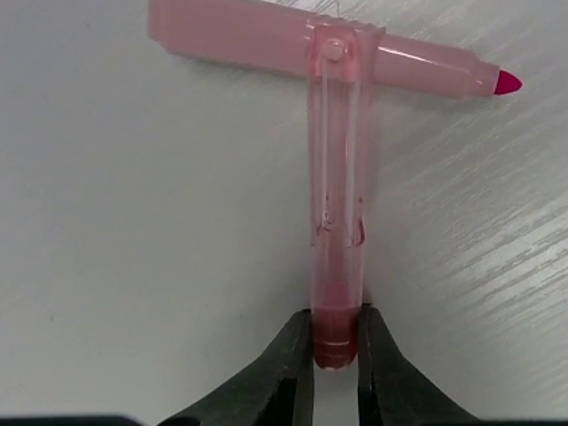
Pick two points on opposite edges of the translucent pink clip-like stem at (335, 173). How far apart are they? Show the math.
True size ≈ 8.3 cm
Edge pixels: (320, 365), (347, 21)
Apparent size = √((347 − 320)² + (365 − 21)²) = 345 px
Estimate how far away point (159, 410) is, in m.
0.16
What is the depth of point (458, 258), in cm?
14.5
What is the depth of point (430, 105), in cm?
13.2
